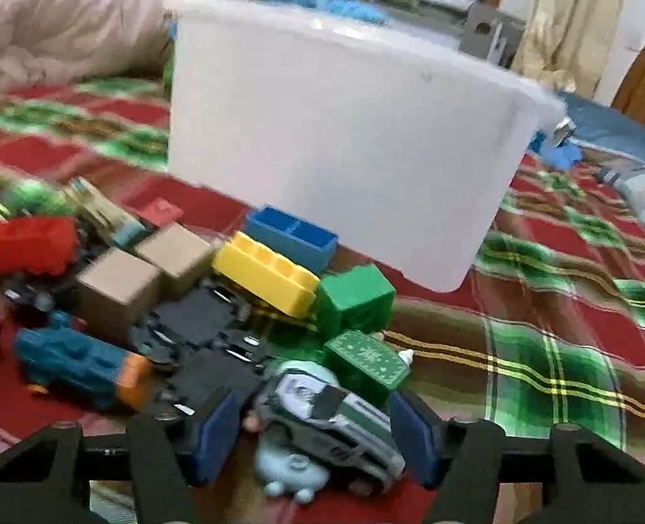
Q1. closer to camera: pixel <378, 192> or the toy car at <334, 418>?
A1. toy car at <334, 418>

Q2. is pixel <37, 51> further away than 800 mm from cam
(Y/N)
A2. N

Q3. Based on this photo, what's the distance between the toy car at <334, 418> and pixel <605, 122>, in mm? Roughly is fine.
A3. 1136

